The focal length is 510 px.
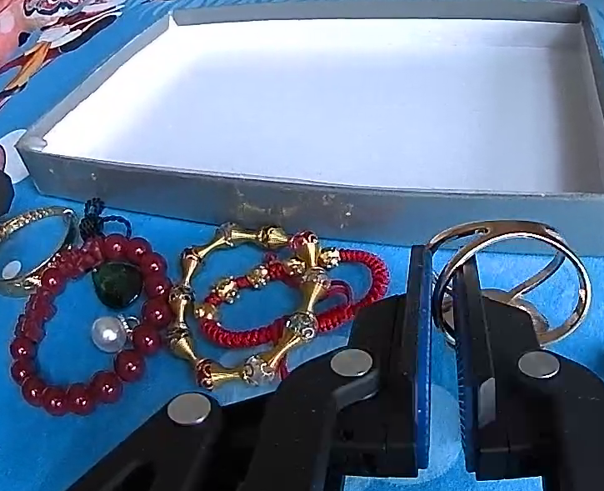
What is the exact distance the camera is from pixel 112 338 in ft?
0.61

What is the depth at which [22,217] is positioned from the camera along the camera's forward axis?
263mm

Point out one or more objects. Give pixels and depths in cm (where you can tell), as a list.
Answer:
- gold-and-red bracelets (264, 304)
- silver ring bangle (514, 262)
- red bead bracelet (86, 338)
- tray (315, 207): 19.4 cm

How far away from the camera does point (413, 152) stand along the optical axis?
0.23 m

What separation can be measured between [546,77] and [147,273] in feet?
0.74

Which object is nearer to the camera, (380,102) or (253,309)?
(253,309)

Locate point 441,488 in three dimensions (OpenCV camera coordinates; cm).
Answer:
(3.5, 7.1, 13.3)

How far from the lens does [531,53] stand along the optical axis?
10.47 inches

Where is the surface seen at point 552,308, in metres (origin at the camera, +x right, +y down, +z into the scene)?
(0.084, 0.025, 0.162)

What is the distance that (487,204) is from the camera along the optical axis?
0.16 meters

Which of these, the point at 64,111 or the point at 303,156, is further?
the point at 64,111

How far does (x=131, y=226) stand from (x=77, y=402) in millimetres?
96

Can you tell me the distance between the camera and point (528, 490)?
0.408ft

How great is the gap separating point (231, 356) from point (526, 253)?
114 millimetres

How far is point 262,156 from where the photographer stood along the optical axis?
254 mm

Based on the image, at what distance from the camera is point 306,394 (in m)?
0.07

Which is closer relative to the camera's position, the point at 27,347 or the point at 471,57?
the point at 27,347

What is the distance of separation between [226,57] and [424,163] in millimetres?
177
